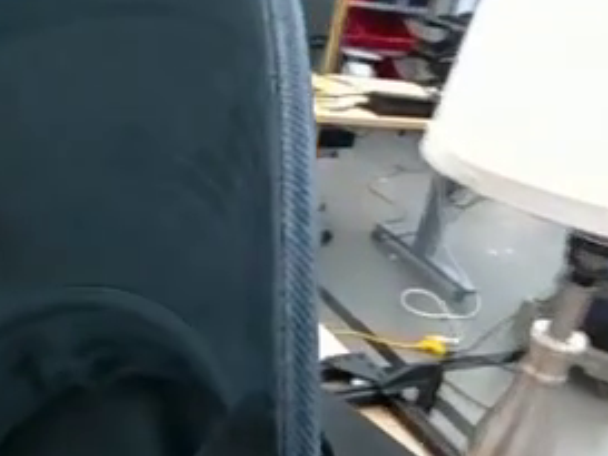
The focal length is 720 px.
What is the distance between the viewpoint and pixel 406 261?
130.46 inches

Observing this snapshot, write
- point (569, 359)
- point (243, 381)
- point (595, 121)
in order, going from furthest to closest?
point (569, 359), point (595, 121), point (243, 381)

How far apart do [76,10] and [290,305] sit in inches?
3.41

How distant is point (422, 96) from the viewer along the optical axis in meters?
2.772

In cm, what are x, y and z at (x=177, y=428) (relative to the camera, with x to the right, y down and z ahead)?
(-2.7, 4.2, 14.7)

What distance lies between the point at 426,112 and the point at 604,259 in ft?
7.422

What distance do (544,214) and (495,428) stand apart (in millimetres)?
227

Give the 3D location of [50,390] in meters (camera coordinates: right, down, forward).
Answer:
(-0.058, 0.037, 0.157)

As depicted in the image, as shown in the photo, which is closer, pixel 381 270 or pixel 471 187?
pixel 471 187

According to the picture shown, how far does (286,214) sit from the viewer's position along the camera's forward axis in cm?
9.1

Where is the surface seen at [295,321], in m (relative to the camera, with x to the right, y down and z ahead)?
(-0.001, 0.011, 0.085)

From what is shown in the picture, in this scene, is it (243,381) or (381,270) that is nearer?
(243,381)

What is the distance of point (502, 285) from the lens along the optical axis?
10.710 feet

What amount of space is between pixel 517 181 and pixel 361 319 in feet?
7.770

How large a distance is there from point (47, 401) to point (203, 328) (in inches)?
1.83

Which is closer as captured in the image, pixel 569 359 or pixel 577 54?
pixel 577 54

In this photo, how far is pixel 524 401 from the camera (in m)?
0.545

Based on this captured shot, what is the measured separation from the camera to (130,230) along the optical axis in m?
0.147

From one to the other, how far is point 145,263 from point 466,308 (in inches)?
116.29

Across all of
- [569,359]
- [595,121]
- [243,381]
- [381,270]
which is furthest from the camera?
[381,270]

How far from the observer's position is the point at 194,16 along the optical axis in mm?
129

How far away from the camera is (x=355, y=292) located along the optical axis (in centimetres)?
294.0

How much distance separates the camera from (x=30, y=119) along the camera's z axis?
0.149 m
